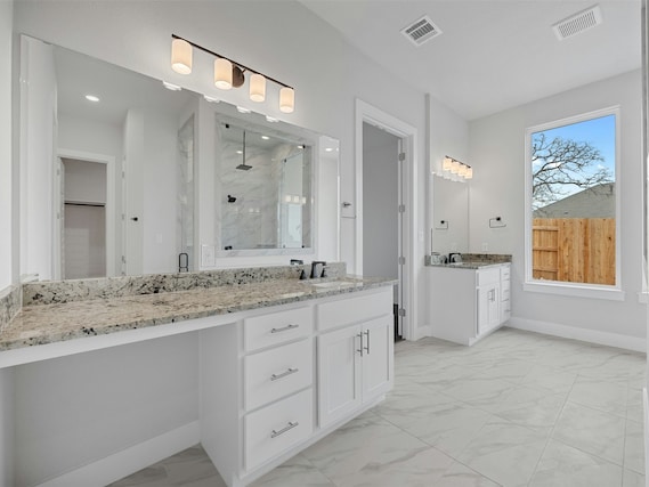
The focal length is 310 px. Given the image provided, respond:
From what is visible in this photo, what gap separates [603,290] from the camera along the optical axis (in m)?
3.51

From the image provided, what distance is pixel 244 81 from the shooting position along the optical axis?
6.48 ft

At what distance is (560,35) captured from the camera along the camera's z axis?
2.74 metres

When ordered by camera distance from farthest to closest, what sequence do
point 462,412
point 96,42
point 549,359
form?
point 549,359
point 462,412
point 96,42

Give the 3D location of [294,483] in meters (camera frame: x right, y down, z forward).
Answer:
(-0.14, 1.12, 1.43)

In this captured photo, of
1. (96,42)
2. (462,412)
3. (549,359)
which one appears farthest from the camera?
(549,359)

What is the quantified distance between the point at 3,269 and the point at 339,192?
208 centimetres

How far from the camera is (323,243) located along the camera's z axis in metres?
2.50

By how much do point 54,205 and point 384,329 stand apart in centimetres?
193

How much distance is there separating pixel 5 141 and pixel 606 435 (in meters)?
3.28

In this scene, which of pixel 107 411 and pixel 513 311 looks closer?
pixel 107 411

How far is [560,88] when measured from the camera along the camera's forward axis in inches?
145

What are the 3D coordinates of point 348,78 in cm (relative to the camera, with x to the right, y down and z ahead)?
(22, -153, 284)

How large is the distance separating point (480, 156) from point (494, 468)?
4041 mm

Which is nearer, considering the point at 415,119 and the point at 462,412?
the point at 462,412

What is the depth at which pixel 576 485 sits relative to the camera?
1.44 m

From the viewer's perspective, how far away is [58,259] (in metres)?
1.35

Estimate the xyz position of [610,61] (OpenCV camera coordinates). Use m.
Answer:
(2.85, -1.82, 3.13)

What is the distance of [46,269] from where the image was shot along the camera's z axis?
1.31 m

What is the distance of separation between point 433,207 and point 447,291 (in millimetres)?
1062

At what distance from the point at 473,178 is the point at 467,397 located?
10.8 feet

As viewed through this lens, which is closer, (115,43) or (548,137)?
(115,43)

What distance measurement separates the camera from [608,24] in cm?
261
